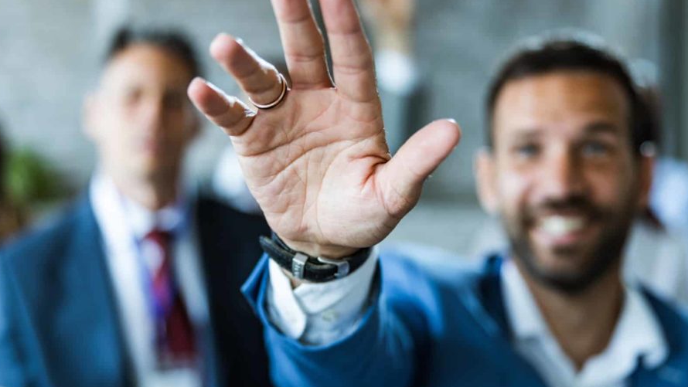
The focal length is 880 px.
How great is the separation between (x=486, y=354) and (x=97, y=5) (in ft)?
22.8

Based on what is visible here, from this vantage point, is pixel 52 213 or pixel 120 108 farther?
pixel 52 213

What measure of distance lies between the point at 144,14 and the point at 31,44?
1.39m

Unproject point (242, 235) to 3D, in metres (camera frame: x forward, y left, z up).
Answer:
(2.21, 0.26, -0.11)

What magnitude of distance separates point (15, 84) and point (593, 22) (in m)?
5.35

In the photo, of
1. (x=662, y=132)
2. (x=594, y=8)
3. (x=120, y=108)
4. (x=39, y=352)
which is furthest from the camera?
(x=594, y=8)

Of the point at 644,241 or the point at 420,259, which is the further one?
the point at 644,241

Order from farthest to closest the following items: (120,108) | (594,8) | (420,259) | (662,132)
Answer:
1. (594,8)
2. (662,132)
3. (120,108)
4. (420,259)

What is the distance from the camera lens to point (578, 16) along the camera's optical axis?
27.9 feet

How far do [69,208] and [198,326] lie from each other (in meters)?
0.46

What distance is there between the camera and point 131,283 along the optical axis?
7.00 ft

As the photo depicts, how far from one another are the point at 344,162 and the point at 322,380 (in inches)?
13.7

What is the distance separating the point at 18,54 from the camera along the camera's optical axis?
7.74 meters

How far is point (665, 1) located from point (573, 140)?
589cm

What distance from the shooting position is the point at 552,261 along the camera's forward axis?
63.5 inches

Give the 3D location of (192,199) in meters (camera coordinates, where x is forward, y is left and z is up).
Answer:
(2.35, 0.41, -0.02)

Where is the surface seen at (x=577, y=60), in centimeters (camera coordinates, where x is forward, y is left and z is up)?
(169, -44, 25)

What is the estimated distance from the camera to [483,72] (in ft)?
27.5

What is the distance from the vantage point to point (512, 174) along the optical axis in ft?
5.42

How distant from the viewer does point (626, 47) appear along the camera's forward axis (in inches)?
291

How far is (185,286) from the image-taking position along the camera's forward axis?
7.15ft

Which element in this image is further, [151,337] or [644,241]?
[644,241]

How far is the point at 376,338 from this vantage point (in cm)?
116
